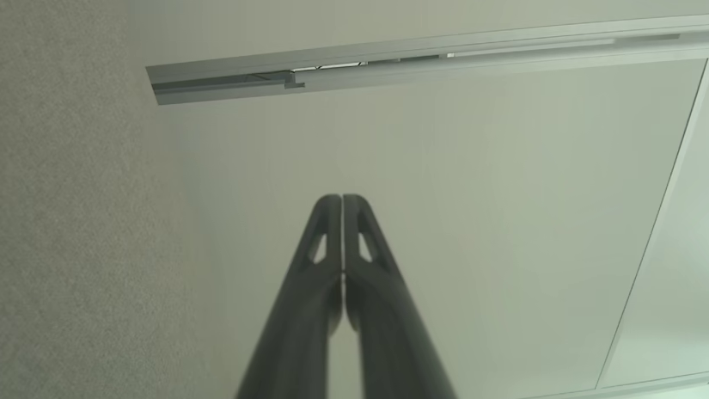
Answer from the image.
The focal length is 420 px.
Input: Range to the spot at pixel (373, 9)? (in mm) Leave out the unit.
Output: 667
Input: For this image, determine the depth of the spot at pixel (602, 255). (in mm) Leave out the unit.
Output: 1019
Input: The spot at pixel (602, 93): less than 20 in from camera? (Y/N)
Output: N.
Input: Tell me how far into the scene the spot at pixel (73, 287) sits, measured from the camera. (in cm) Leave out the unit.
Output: 23.4
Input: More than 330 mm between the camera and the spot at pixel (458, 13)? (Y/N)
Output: Y.
